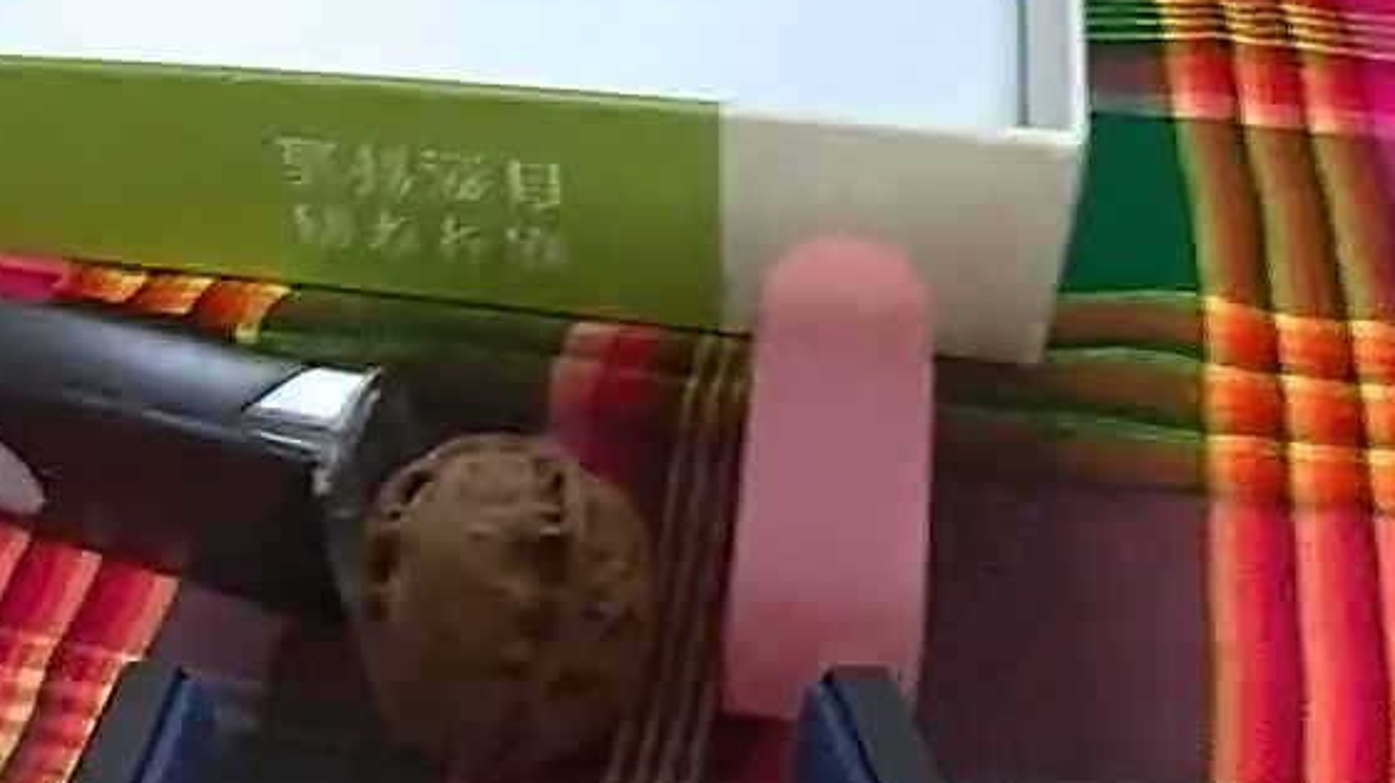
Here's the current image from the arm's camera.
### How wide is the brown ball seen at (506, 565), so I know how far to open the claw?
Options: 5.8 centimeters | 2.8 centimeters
2.8 centimeters

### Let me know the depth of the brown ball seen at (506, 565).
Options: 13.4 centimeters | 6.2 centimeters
13.4 centimeters

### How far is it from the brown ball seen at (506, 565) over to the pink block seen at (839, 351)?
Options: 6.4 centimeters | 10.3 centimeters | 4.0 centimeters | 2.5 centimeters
4.0 centimeters

